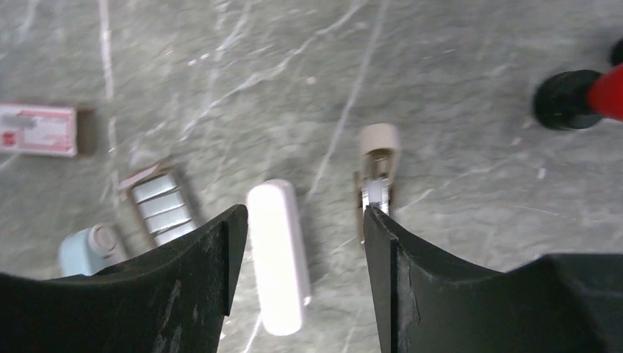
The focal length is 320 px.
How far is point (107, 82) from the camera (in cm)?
25.2
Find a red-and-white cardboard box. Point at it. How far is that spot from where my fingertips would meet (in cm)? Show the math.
Where the fingertips would meet: at (304, 215), depth ~ 14.9 cm
Red-and-white cardboard box: at (37, 126), depth ~ 24.3 cm
Forward = object depth - fingertip depth = 24.3 - 14.9 = 9.4 cm
Right of the fingertips ~ -20.9 cm
Down from the fingertips ~ -5.6 cm
Total distance = sqrt(forward**2 + right**2 + down**2) = sqrt(9.4**2 + (-20.9)**2 + (-5.6)**2) = 23.6 cm
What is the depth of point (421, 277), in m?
0.068
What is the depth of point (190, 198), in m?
0.258
